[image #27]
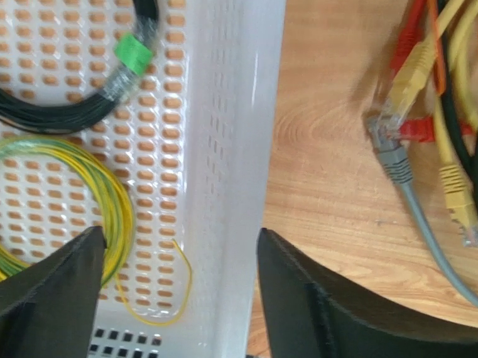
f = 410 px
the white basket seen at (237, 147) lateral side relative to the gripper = right
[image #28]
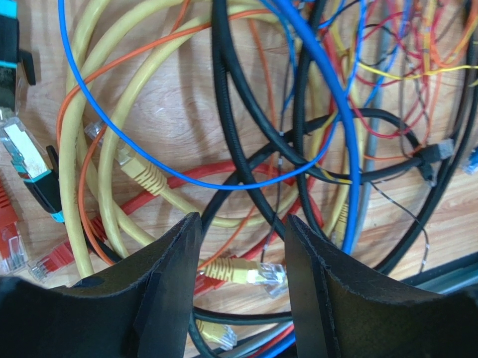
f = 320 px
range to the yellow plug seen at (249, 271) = 176 mm
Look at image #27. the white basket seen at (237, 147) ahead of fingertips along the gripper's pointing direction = 28 mm
